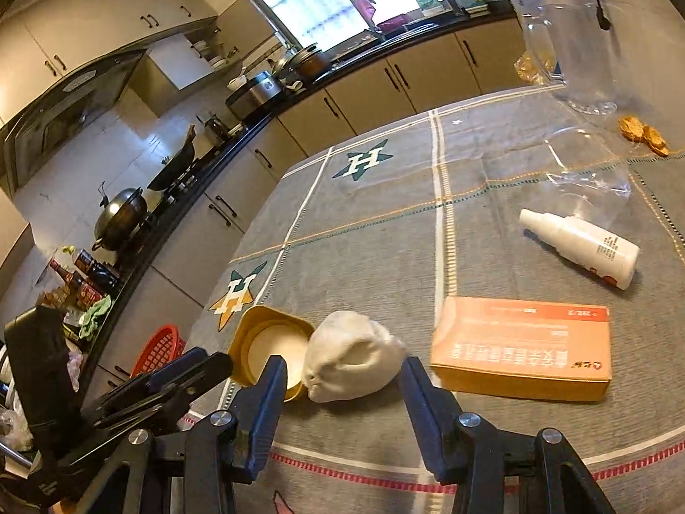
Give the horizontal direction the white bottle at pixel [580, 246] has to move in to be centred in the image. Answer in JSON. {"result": "left"}
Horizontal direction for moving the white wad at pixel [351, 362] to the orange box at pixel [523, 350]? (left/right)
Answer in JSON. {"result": "right"}
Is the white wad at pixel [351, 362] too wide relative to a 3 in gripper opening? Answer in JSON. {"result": false}
